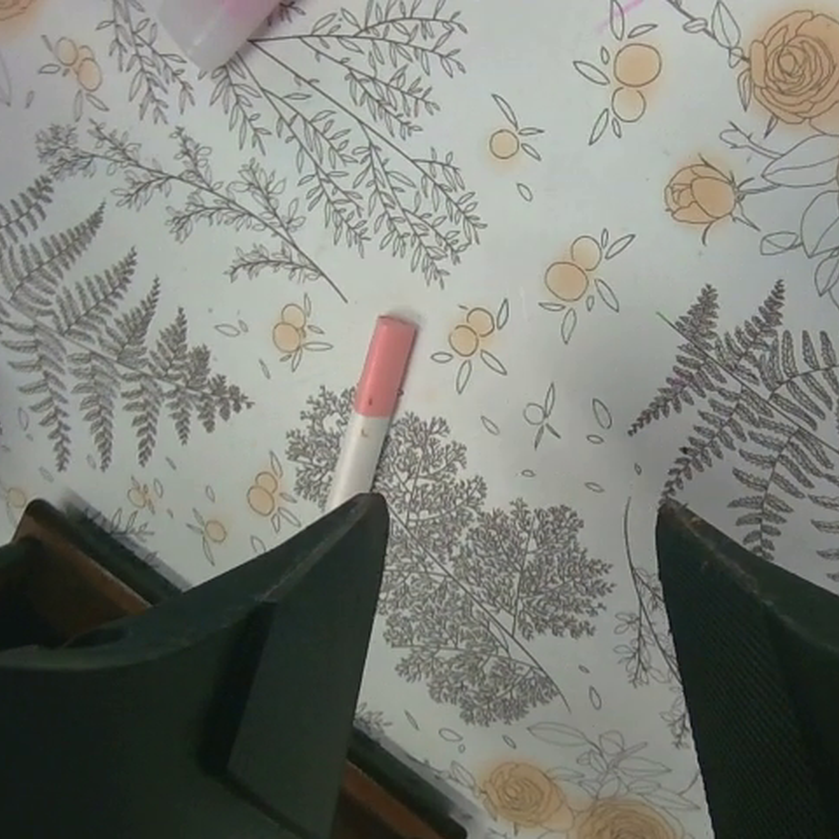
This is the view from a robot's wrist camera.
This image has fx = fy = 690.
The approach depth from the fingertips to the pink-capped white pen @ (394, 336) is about 7.5 cm.
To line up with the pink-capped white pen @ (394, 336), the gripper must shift left.
